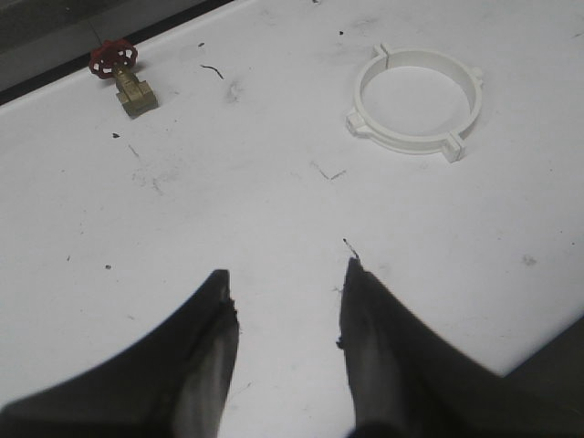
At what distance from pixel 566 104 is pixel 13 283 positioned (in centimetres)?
53.1

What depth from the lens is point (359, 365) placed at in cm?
10.5

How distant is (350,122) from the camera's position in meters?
0.431

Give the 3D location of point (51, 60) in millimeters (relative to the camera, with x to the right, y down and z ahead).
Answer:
(-265, -152, 496)

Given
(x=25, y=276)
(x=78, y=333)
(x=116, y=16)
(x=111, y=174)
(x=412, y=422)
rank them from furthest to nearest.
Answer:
(x=116, y=16), (x=111, y=174), (x=25, y=276), (x=78, y=333), (x=412, y=422)

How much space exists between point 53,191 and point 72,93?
0.124 meters

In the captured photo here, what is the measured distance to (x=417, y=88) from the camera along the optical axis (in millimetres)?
461

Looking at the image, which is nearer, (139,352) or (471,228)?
(139,352)

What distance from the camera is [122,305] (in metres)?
0.370

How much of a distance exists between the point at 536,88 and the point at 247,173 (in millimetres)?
298

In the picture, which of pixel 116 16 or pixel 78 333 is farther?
pixel 116 16

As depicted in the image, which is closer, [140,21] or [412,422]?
[412,422]

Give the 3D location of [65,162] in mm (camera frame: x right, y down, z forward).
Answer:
(-226, -36, 447)

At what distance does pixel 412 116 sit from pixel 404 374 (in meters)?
0.396

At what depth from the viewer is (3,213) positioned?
1.388 ft

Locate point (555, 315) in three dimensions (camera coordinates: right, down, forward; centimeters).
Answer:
(19.7, 8.8, 33.9)

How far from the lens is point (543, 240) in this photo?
369 mm

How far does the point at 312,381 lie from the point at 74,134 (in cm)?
34.0

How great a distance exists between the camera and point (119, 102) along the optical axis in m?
0.481

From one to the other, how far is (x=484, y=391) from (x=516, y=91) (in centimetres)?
44.7

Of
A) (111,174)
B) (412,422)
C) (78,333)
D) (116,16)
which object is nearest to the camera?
(412,422)

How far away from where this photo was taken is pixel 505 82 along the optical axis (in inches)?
17.92

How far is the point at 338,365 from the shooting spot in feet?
1.092
